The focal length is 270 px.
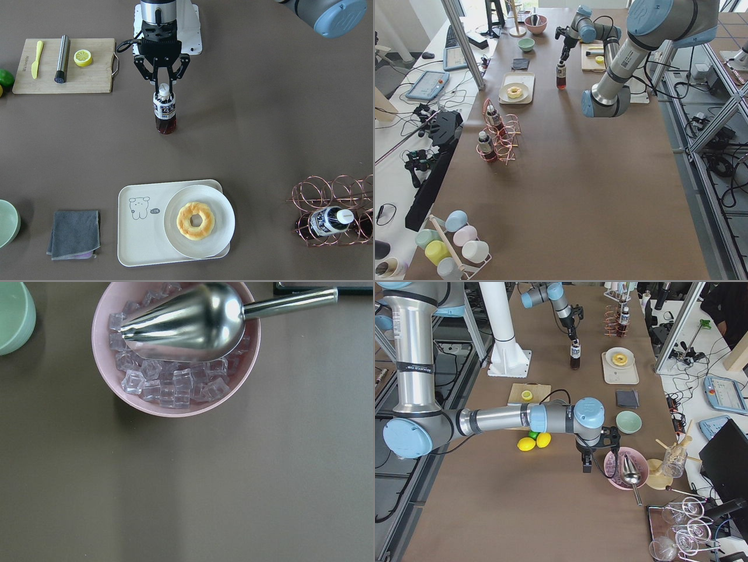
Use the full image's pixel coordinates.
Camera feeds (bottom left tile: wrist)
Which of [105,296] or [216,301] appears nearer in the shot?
[216,301]

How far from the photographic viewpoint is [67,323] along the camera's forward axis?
1.389 ft

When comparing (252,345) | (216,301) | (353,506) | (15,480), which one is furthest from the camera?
(15,480)

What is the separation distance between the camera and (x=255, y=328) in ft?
1.027

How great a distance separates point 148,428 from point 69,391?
0.447ft

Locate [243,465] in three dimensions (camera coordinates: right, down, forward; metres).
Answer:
(0.082, 0.065, 0.393)

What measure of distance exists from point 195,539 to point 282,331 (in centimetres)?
33.2

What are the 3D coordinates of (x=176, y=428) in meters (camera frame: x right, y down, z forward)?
(-0.016, 0.011, 0.403)

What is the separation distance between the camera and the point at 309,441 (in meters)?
0.390

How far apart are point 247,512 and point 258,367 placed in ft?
0.696

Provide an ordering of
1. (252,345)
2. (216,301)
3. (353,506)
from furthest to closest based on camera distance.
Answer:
(353,506)
(252,345)
(216,301)

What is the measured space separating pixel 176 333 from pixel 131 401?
9.3cm

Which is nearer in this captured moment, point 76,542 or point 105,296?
point 105,296

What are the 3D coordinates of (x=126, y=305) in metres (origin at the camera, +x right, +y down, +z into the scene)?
(-0.079, -0.151, 0.351)

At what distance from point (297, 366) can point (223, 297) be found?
6.81 inches

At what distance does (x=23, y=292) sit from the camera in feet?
1.212

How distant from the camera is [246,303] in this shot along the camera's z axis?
1.014 feet

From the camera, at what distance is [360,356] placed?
0.392 meters

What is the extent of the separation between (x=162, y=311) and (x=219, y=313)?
66 mm

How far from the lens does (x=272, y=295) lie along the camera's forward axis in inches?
16.01

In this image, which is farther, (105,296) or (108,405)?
(108,405)

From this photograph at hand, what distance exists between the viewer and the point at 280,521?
1.263 ft

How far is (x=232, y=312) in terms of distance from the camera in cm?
29.0
